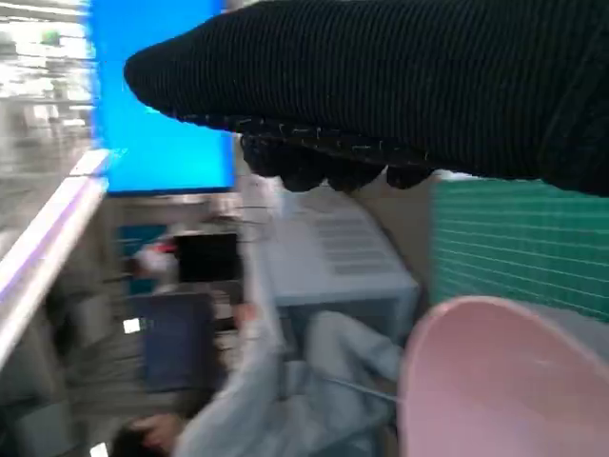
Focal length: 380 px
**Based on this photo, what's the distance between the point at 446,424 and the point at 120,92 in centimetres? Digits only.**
62.3

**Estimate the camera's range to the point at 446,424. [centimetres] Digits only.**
22.1

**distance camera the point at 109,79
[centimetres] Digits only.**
60.0

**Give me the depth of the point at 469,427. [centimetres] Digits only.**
21.6

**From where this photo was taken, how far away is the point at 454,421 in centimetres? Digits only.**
22.0

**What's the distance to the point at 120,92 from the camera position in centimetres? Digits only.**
60.0

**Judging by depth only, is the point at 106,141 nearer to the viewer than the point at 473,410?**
no

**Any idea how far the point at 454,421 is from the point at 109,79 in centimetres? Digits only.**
64.5

